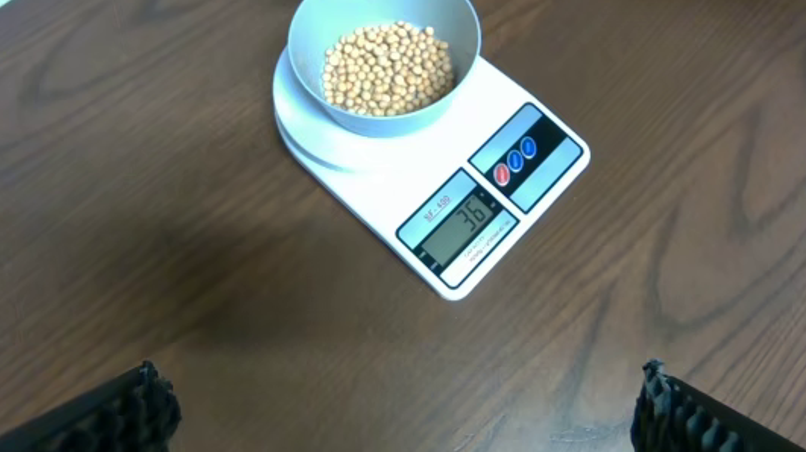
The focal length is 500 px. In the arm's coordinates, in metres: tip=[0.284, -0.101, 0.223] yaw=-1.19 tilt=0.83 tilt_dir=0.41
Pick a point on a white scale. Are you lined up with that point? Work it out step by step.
White scale: pixel (450, 188)
Going straight down, the gripper lands at: (418, 413)
Offset right in the picture ≈ 0.023 m
Offset up in the picture ≈ 0.145 m
Picture right, in the arm's axes = (cos(yaw), sin(yaw)) = (cos(-1.19), sin(-1.19)) = (0.372, -0.928)
Picture up, in the arm's axes = (-sin(yaw), cos(yaw)) = (0.928, 0.372)
Move = offset right * picture right + offset up * picture up = 0.023 * (0.372, -0.928) + 0.145 * (0.928, 0.372) = (0.143, 0.033) m
Goal = tip + move = (0.284, -0.101) + (0.143, 0.033) = (0.427, -0.068) m
Length of the move = sqrt(0.143^2 + 0.033^2) = 0.147 m
Lined up (within 0.02 m)? 0.147 >= 0.02, so no
